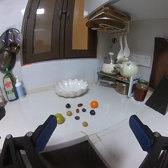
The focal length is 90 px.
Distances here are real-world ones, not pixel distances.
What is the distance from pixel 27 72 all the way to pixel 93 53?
2.296ft

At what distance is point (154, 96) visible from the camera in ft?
1.35

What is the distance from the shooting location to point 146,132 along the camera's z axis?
0.06 metres

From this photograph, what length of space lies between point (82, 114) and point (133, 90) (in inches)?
16.12

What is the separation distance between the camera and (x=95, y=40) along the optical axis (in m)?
0.88

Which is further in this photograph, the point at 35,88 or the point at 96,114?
the point at 35,88

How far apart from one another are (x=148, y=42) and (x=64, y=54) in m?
0.76

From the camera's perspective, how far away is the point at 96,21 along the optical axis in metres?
0.53

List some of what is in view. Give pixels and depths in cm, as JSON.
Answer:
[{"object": "white scalloped bowl", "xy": [71, 88], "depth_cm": 77.6}, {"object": "sauce jar", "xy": [140, 90], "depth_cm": 50.1}, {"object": "pot rack", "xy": [111, 75], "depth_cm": 71.9}, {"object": "green apple", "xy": [59, 118], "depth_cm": 36.6}, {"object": "knife block", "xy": [161, 95], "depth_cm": 36.2}]

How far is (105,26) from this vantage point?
0.56 meters

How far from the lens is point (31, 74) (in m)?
0.68

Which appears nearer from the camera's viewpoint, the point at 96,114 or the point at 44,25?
the point at 96,114

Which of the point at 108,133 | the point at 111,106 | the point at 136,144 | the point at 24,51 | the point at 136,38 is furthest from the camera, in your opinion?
the point at 24,51

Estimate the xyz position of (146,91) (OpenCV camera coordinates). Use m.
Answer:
(0.434, 0.049, 0.495)

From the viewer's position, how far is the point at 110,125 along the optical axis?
35.7 cm

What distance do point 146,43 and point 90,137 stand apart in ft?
2.46

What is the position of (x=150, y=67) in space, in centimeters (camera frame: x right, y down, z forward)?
(51.2, -13.8, 53.0)

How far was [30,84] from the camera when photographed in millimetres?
697
